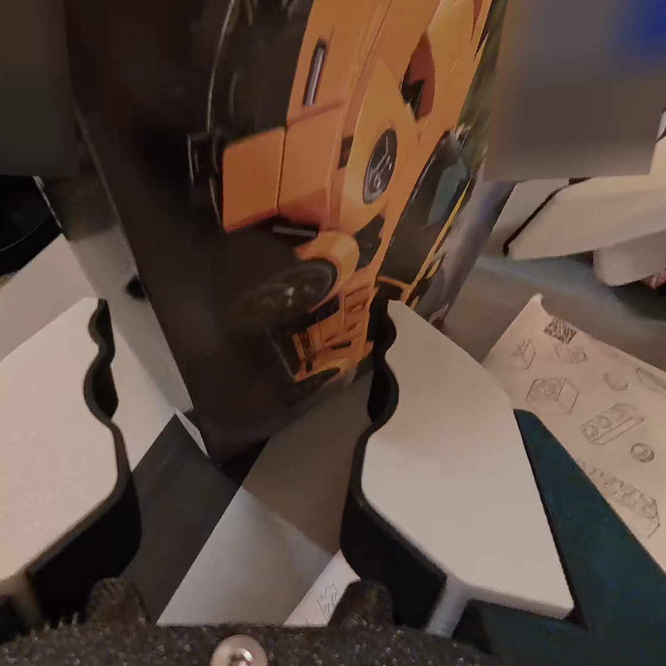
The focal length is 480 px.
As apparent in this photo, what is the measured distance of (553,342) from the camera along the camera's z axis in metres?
0.23

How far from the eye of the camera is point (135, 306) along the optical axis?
112mm

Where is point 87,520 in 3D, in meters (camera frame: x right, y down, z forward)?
(-0.035, 0.026, 0.062)

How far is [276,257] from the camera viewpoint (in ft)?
0.37

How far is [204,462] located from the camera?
21.6cm

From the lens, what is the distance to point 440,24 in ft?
0.34

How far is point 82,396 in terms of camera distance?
3.22 inches

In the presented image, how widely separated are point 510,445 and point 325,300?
6.9cm

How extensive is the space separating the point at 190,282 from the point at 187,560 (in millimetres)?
144

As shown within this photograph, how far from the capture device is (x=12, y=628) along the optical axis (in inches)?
2.10

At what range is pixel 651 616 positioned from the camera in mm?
66

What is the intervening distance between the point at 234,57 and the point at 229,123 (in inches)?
0.40

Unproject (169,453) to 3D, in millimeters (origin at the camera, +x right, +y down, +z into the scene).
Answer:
(-79, 57, 217)

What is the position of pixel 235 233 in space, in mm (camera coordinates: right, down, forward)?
(-22, -21, 100)

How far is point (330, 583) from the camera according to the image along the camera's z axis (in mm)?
185
